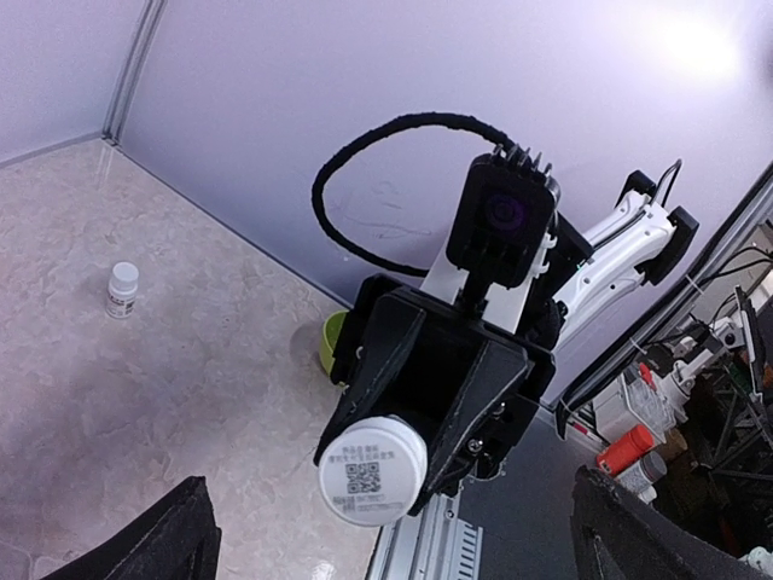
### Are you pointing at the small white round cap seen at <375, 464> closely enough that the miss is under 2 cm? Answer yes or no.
Yes

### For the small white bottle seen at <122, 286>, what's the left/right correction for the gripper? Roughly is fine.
My estimate is 28 cm left.

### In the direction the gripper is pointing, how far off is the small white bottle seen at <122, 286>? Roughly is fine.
It's 29 cm.

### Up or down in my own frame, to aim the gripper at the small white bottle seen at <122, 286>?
Go down.

